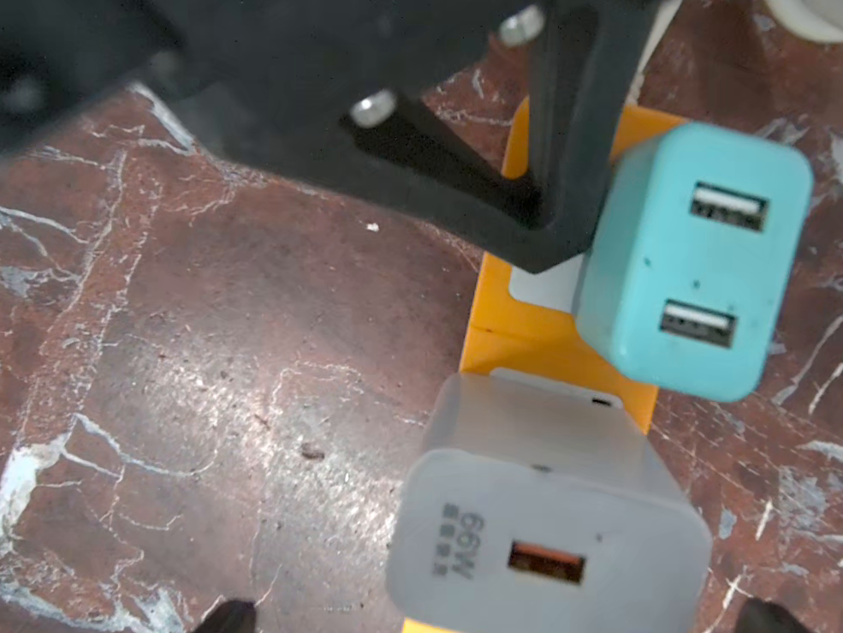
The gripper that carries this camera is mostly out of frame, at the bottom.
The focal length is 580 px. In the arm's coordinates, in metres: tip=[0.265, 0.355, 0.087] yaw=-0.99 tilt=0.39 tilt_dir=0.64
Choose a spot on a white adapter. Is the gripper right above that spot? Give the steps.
White adapter: at (552, 536)
Spot straight below the gripper: (500, 626)
Error right in the image ≈ 0.008 m
Error up in the image ≈ 0.015 m
Image right, in the arm's axes = (cos(yaw), sin(yaw)) = (cos(-0.99), sin(-0.99)) = (0.549, -0.836)
Image up, in the arm's axes = (-sin(yaw), cos(yaw)) = (0.836, 0.549)
Move = error right · image right + error up · image up = 0.008 · (0.549, -0.836) + 0.015 · (0.836, 0.549) = (0.017, 0.002) m
Goal = tip + move = (0.265, 0.355) + (0.017, 0.002) = (0.282, 0.357) m
Distance to move = √(0.017² + 0.002²) = 0.017 m
Lined up (within 0.02 m)? 0.017 < 0.02, so yes
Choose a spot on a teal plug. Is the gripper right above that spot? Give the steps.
Teal plug: at (706, 208)
Spot straight below the gripper: (500, 626)
Error right in the image ≈ 0.032 m
Error up in the image ≈ 0.064 m
Image right, in the arm's axes = (cos(yaw), sin(yaw)) = (cos(-0.99), sin(-0.99)) = (0.549, -0.836)
Image up, in the arm's axes = (-sin(yaw), cos(yaw)) = (0.836, 0.549)
Move = error right · image right + error up · image up = 0.032 · (0.549, -0.836) + 0.064 · (0.836, 0.549) = (0.071, 0.008) m
Goal = tip + move = (0.265, 0.355) + (0.071, 0.008) = (0.336, 0.363) m
Distance to move = √(0.071² + 0.008²) = 0.071 m
Lined up (within 0.02 m)? 0.071 ≥ 0.02, so no
